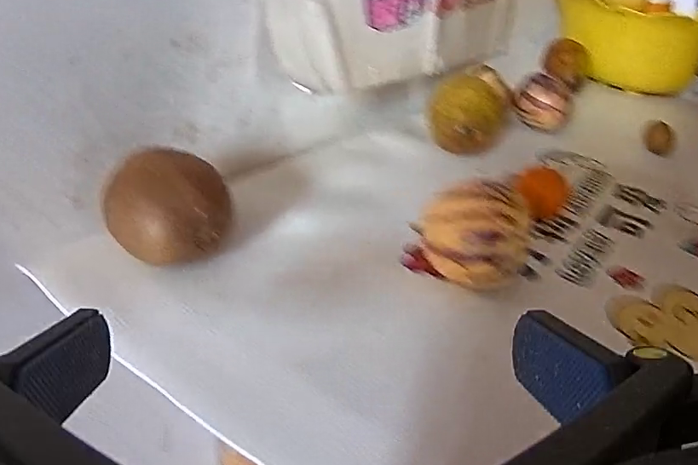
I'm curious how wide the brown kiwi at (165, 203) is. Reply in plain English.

A gripper closing on the brown kiwi at (165, 203) needs an opening of about 0.058 metres.

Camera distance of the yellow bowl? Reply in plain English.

The yellow bowl lies at roughly 0.581 metres from the camera.

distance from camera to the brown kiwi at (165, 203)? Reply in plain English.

The camera's distance to the brown kiwi at (165, 203) comes out to 0.265 metres.

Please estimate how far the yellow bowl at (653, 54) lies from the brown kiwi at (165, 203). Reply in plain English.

Measured point to point, the yellow bowl at (653, 54) and the brown kiwi at (165, 203) are 0.539 metres apart.

